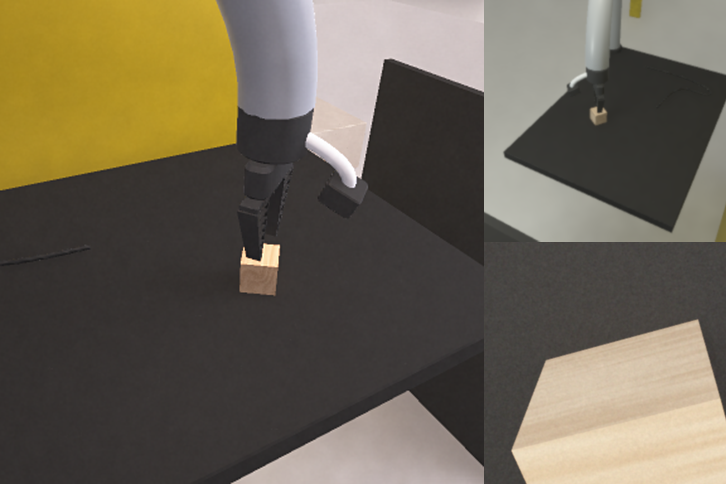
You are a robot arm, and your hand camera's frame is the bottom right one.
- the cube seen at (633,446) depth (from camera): 4 inches.
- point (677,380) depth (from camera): 4 inches.
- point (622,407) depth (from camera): 4 inches.
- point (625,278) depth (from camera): 5 inches.
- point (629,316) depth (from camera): 5 inches.
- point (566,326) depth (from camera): 5 inches.
